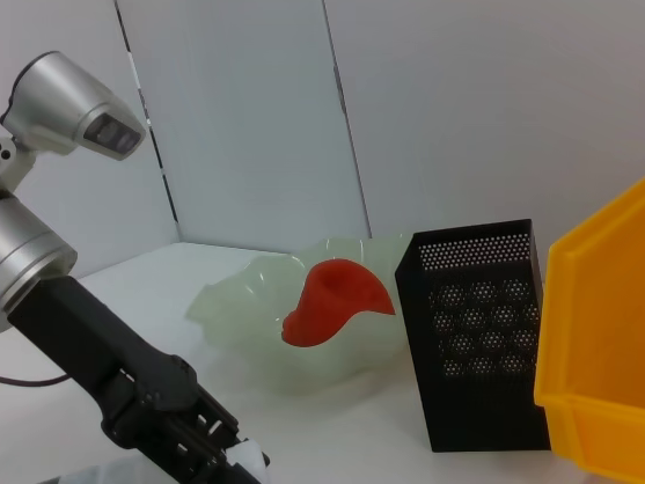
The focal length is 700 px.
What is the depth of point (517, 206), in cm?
58.4
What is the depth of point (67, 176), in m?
0.923
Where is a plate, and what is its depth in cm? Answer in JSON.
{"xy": [236, 303], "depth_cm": 59.2}
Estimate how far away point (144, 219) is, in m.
0.995
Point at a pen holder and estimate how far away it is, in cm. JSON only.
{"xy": [475, 345], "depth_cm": 37.5}
